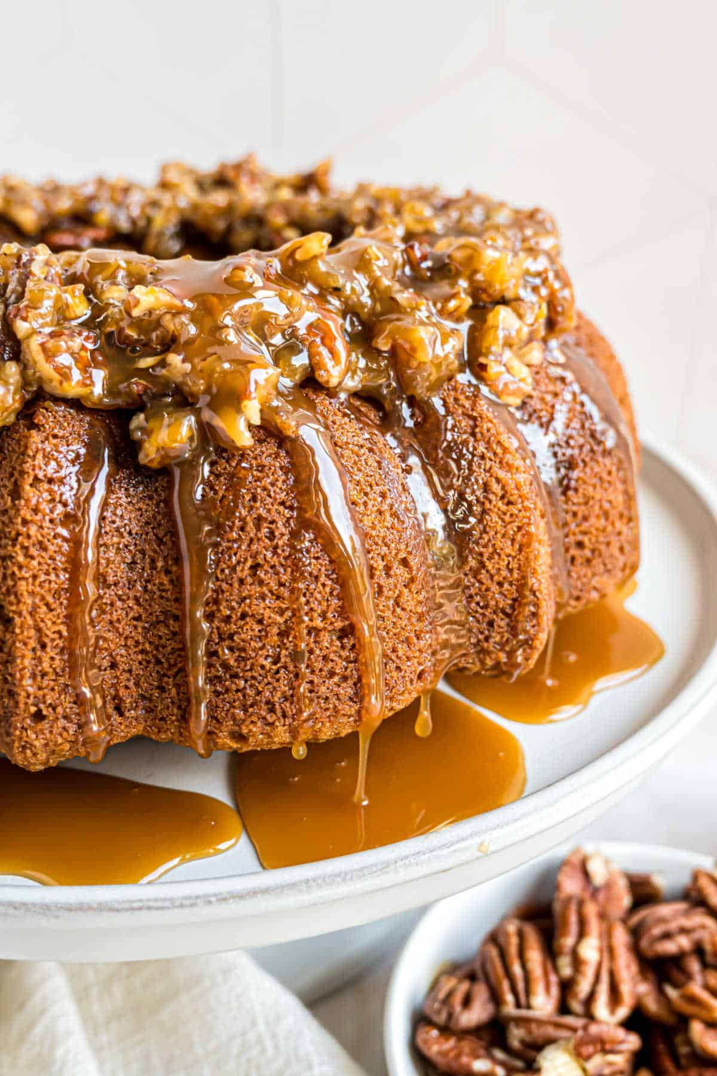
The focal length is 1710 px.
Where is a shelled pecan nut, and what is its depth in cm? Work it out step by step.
Location: (594, 961)
Edge pixels: (572, 896), (617, 1022)
Apparent size = √((617 − 572)² + (1022 − 896)²) = 134 px
Actual size ≈ 2.9 cm
Distance from the camera = focal length × actual size ÷ apparent size = 1710 × 2.9 ÷ 134 = 37.0 cm
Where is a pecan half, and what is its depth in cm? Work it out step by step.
Location: (566, 1030)
Edge pixels: (505, 1030), (641, 1042)
Apparent size = √((641 − 505)² + (1042 − 1030)²) = 137 px
Actual size ≈ 2.9 cm
Distance from the camera = focal length × actual size ÷ apparent size = 1710 × 2.9 ÷ 137 = 36.2 cm
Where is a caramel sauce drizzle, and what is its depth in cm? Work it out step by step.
Location: (344, 554)
Edge pixels: (305, 399), (363, 796)
Apparent size = √((363 − 305)² + (796 − 399)²) = 401 px
Actual size ≈ 7.1 cm
Distance from the camera = focal length × actual size ÷ apparent size = 1710 × 7.1 ÷ 401 = 30.3 cm
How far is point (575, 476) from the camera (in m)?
0.341
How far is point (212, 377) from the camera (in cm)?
29.2
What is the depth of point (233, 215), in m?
0.380
